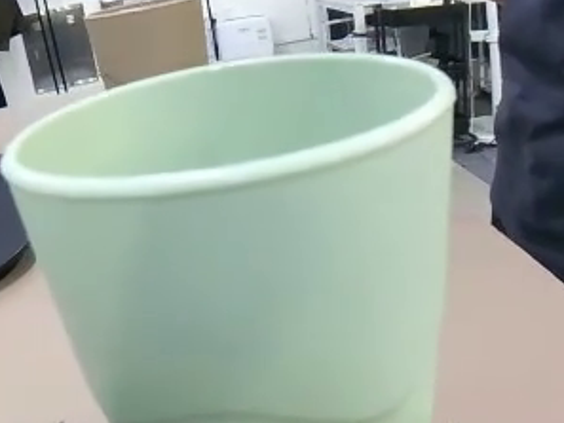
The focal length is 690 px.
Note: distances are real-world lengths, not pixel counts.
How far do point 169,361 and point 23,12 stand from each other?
4464mm

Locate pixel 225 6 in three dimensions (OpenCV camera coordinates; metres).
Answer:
(-0.362, -1.371, 4.388)

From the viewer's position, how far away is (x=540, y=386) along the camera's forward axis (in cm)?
28.1

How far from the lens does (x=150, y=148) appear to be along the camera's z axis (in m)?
0.166

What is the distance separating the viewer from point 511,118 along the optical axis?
0.657 meters

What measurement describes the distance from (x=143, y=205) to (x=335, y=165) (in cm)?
2.8

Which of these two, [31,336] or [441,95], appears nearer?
[441,95]

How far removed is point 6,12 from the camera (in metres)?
3.784

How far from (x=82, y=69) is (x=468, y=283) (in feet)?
13.995

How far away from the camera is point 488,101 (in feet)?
11.232

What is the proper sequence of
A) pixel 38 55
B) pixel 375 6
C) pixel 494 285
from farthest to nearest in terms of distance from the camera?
1. pixel 38 55
2. pixel 375 6
3. pixel 494 285

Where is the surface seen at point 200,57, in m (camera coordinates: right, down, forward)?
(-0.056, -0.109, 0.470)

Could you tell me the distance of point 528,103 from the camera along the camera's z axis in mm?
615

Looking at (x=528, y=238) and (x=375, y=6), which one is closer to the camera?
(x=528, y=238)

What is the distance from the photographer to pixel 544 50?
1.866 ft

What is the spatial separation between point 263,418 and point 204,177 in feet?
0.147

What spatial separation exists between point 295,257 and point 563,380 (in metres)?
0.231

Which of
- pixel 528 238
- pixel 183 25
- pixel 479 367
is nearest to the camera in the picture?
pixel 479 367

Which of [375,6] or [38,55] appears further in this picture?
[38,55]

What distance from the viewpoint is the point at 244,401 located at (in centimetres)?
11.0

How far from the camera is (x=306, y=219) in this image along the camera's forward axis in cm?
9.7

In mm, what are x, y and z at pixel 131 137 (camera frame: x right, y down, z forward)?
(-36, -18, 162)

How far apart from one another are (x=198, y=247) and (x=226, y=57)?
175.85 inches
